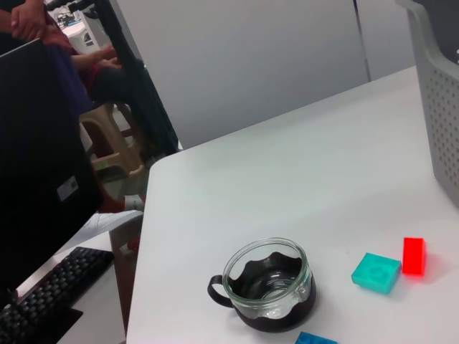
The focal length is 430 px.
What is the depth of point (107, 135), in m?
2.392
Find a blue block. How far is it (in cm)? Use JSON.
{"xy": [376, 274], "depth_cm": 36.9}
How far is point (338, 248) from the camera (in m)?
0.425
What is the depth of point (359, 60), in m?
0.790
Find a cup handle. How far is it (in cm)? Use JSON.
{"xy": [217, 279], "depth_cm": 38.1}
